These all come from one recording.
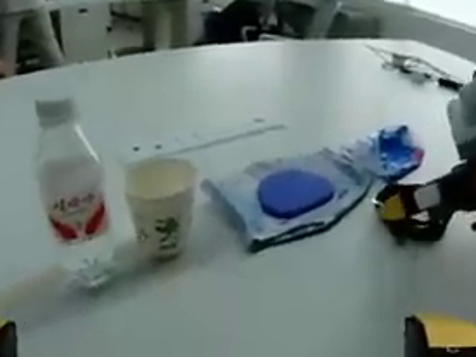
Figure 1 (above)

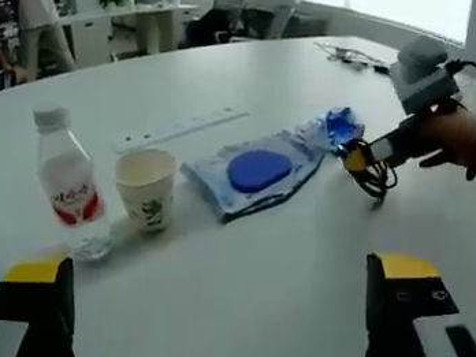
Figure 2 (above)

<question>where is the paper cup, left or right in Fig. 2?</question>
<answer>left</answer>
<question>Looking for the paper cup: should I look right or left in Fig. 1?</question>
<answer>left</answer>
